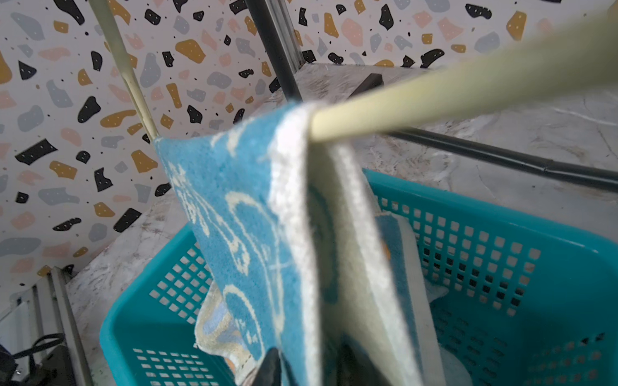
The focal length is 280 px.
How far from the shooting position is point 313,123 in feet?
0.177

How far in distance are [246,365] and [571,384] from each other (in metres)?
0.226

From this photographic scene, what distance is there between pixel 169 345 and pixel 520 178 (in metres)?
0.437

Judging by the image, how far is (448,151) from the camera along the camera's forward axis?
38.0 cm

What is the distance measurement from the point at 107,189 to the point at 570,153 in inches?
30.53

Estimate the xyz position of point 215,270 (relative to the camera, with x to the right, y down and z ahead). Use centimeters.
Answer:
(-5.8, 4.5, 17.2)

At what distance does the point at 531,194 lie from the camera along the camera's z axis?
31.6 cm

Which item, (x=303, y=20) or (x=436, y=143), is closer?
(x=436, y=143)

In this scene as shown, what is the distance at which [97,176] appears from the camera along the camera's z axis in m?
0.566

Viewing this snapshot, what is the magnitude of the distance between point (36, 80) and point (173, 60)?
0.233m

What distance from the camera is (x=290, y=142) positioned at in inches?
2.21

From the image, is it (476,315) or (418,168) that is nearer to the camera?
(476,315)

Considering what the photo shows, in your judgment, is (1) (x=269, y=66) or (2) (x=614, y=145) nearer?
(2) (x=614, y=145)

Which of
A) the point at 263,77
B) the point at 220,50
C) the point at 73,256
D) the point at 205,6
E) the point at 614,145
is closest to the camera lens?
the point at 614,145

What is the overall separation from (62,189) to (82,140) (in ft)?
0.311

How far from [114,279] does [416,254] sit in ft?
1.604

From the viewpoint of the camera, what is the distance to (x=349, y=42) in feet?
2.188

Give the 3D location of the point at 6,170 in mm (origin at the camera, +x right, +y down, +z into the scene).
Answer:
(-516, -36, 475)

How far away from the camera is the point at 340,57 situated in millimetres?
715

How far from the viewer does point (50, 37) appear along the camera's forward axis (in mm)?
474

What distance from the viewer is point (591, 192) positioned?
29.3cm

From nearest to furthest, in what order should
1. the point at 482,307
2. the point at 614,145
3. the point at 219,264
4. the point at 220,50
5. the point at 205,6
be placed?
1. the point at 219,264
2. the point at 482,307
3. the point at 614,145
4. the point at 205,6
5. the point at 220,50

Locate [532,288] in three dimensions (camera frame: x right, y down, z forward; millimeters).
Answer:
(169, 68, 208)
